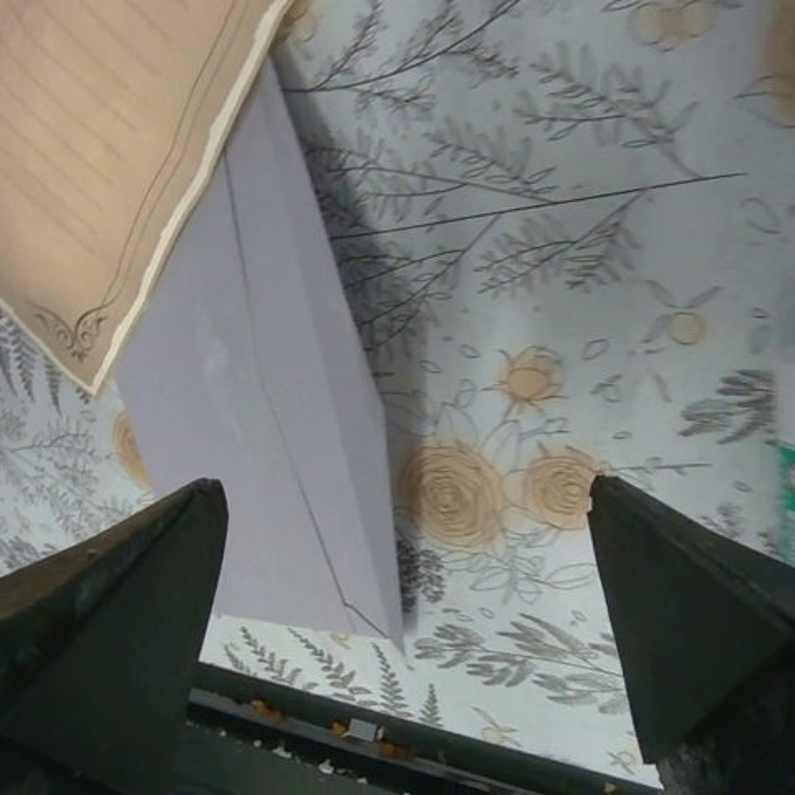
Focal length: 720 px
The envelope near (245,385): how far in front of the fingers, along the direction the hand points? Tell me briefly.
Approximately 101 millimeters.

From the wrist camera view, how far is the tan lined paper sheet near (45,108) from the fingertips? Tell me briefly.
Roughly 215 millimeters.

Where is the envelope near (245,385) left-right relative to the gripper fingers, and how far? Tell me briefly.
About 63 millimeters to the left.

